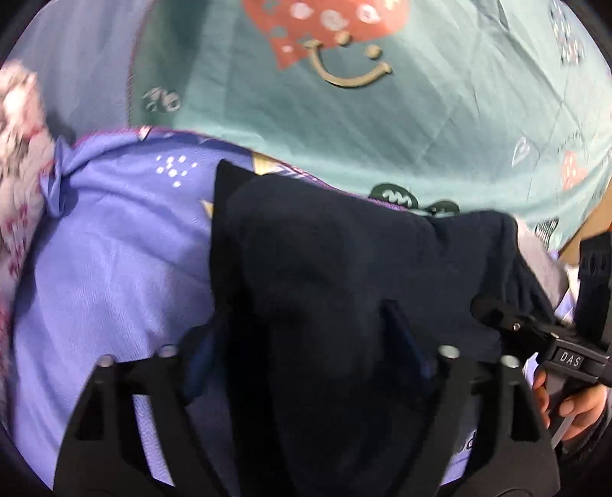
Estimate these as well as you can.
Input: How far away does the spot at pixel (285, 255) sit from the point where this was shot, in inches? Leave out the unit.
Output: 4.3
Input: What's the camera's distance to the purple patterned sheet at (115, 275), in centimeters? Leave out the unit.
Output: 10.7
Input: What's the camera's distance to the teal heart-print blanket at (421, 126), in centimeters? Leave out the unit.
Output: 20.7
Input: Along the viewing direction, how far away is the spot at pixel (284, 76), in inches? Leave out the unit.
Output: 7.0
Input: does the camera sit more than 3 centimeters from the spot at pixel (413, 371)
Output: Yes.
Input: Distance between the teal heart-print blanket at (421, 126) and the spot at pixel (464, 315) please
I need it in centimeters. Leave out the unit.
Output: 19.1
